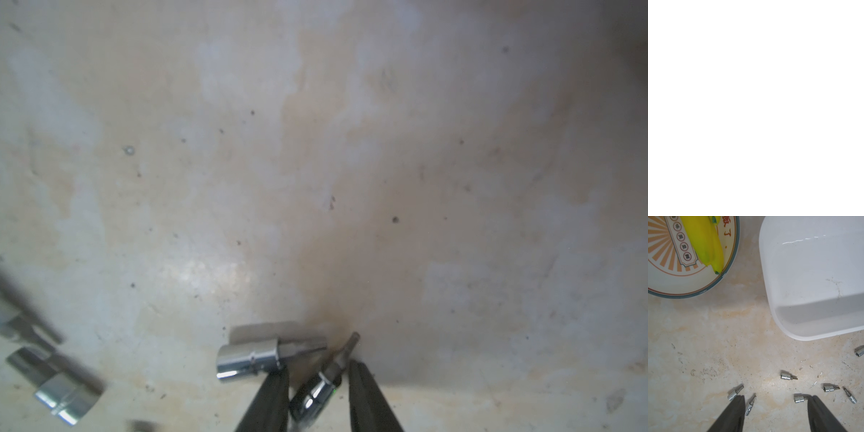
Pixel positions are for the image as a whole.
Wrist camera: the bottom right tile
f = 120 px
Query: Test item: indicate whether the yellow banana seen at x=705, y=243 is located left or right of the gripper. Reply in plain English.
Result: The answer is left.
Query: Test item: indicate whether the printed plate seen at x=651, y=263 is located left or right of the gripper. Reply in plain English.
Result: The answer is left.
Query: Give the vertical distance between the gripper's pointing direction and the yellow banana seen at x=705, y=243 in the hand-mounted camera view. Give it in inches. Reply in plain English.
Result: Move 4.2 in up.
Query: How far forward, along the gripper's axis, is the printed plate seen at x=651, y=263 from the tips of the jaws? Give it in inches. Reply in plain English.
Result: 6.0 in or so.
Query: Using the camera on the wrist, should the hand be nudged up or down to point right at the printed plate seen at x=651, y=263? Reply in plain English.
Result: Direction: up.
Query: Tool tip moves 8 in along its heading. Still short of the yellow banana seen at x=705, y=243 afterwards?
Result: No.
